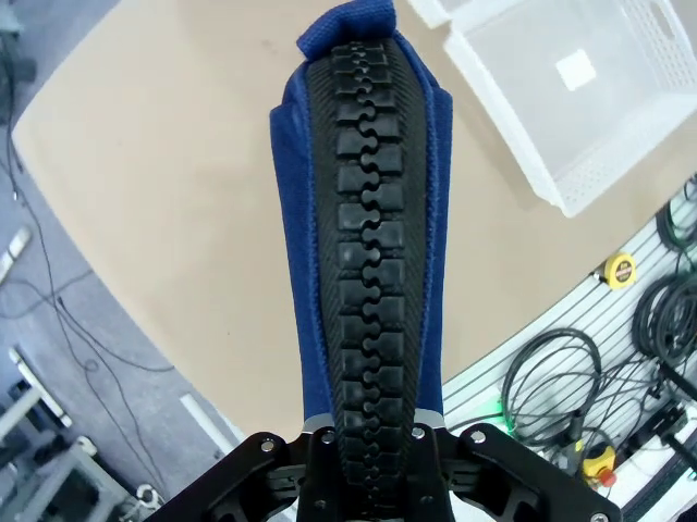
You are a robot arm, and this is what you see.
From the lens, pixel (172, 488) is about 64.1 inches away.
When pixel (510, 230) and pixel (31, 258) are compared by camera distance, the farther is pixel (31, 258).
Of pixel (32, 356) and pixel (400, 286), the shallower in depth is pixel (400, 286).
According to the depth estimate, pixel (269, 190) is 15.4 inches from the camera.
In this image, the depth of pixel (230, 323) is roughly 17.0 inches.
